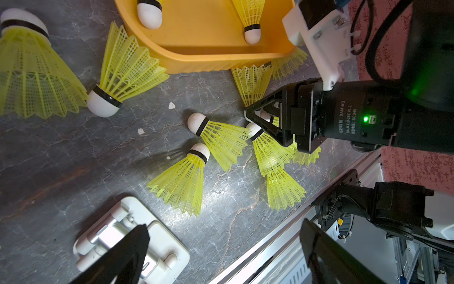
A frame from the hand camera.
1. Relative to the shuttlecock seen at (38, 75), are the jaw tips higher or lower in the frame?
The jaw tips are lower in the frame.
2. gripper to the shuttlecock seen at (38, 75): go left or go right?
Left for the shuttlecock seen at (38, 75).
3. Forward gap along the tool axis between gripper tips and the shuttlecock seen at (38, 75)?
I'd say 0.077 m.
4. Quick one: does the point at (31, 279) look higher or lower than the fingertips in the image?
The point at (31, 279) is lower in the image.
